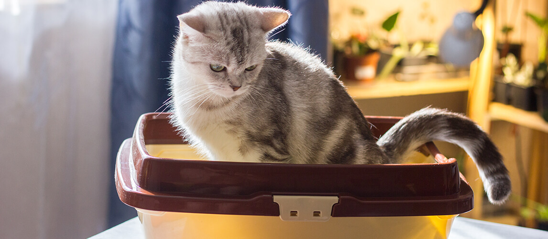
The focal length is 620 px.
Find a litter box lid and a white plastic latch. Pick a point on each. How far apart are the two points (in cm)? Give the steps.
Litter box lid: pixel (282, 179), depth ~ 79.4 cm
White plastic latch: pixel (305, 207), depth ~ 79.7 cm
Offset in the image plane ~ 4.7 cm
Depth offset = 79.7 - 79.4 = 0.3 cm
Total distance = sqrt(offset in the image plane**2 + depth offset**2) = sqrt(4.7**2 + 0.3**2) = 4.7 cm
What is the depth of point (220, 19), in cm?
92.4
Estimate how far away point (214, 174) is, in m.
0.795
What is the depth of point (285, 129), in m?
0.960
